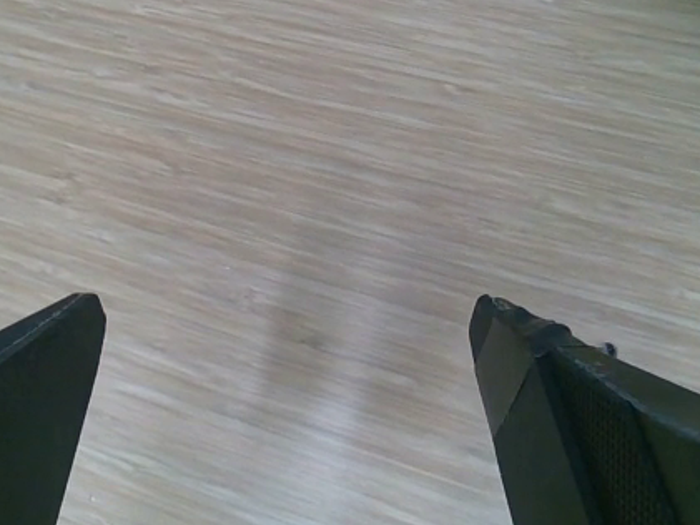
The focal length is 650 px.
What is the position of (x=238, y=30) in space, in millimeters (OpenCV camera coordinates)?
(-53, -110, 302)

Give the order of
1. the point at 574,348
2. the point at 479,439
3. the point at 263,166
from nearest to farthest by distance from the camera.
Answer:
the point at 574,348
the point at 479,439
the point at 263,166

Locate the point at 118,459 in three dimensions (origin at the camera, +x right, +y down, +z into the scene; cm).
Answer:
(-10.4, 8.8, 28.7)

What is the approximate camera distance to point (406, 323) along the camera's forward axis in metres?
0.281

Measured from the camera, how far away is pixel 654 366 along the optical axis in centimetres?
26.9

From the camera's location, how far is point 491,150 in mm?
285

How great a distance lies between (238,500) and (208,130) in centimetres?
16.6

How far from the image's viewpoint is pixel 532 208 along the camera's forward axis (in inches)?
11.04

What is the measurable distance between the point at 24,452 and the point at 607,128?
0.834 ft

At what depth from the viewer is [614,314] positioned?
10.74 inches

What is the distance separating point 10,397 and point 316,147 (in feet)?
0.686

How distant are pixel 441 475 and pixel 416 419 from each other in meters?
0.024

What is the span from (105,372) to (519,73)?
0.749ft

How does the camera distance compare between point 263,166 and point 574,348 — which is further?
point 263,166

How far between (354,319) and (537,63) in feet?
0.448

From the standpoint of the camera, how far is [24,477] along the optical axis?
4.24 inches

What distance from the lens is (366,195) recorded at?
28.8cm

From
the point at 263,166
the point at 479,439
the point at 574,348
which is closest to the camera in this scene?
the point at 574,348

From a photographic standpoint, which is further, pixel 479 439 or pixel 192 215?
pixel 192 215

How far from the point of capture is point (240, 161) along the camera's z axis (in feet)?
0.970

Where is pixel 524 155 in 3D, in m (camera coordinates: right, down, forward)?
(0.074, -0.046, 0.283)

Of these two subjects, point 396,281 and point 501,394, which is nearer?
point 501,394

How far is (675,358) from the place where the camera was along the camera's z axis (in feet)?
0.882
